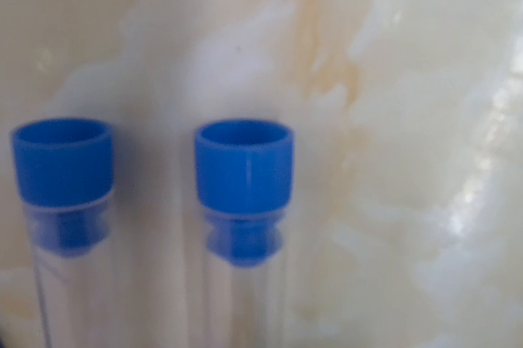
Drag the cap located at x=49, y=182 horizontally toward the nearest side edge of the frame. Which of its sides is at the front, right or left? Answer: Left.
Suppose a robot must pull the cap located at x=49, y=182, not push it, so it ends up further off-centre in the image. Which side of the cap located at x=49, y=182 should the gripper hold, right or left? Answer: Left.
